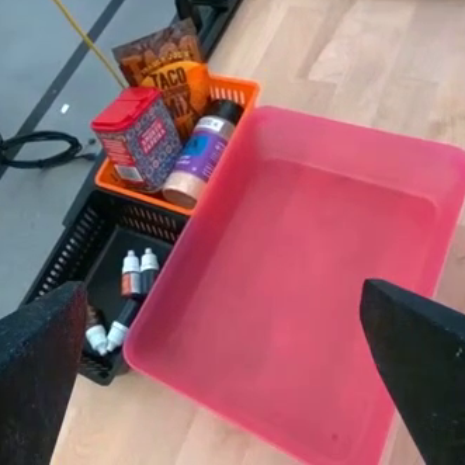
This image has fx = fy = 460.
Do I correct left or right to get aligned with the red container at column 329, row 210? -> Right.
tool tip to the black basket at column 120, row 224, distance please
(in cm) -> 36.1 cm.
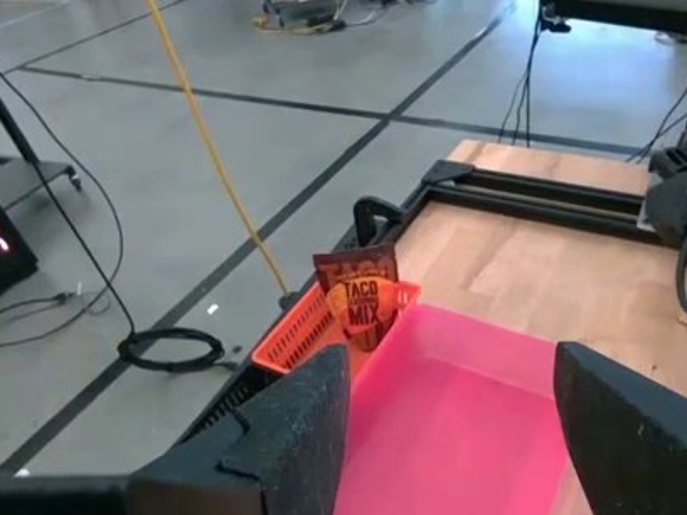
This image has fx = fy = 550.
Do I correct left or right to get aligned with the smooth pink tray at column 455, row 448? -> Right.
